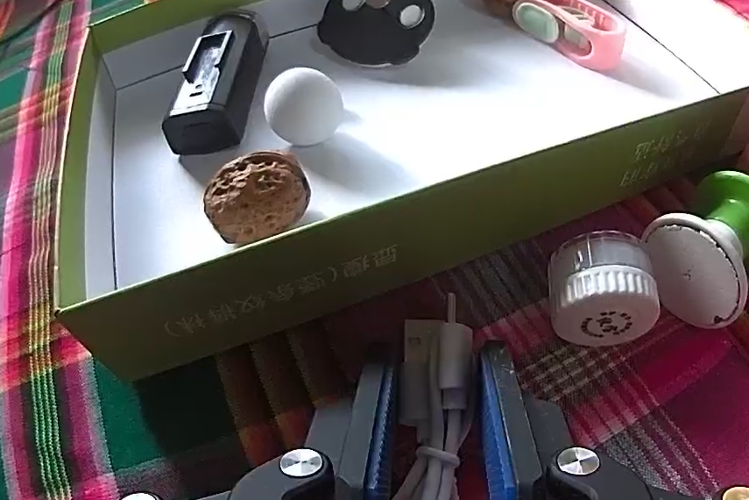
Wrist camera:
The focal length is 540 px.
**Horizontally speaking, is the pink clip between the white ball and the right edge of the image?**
yes

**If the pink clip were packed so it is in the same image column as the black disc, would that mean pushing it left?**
yes

